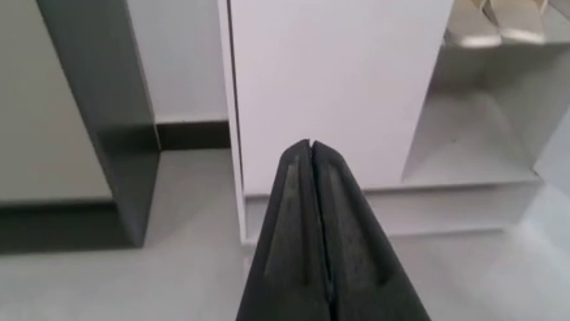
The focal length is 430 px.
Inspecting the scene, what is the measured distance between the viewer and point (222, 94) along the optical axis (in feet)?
2.808

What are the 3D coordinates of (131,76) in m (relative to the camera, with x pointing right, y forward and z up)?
(-0.256, 0.718, 0.140)

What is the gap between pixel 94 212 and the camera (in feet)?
2.203

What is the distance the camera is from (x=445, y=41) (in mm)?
581

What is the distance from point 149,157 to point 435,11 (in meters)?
0.564

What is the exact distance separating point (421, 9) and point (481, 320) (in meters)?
0.487

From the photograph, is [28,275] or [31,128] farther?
[28,275]

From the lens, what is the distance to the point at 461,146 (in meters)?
0.749

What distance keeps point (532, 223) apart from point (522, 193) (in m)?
0.096

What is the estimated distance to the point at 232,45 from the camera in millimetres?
477

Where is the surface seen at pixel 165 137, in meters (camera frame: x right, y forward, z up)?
(-0.253, 0.909, 0.048)

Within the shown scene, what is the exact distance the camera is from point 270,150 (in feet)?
1.950

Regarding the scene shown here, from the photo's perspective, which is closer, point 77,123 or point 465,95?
point 77,123

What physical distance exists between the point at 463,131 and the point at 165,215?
564 mm

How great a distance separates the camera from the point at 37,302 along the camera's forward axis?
0.681 m

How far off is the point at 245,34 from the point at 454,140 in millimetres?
457

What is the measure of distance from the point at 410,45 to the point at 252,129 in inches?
8.54

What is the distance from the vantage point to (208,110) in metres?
0.879

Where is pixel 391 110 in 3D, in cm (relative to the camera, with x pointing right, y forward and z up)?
(13.9, 57.1, 6.5)

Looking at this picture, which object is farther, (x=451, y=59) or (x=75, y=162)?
(x=451, y=59)

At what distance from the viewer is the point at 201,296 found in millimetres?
693
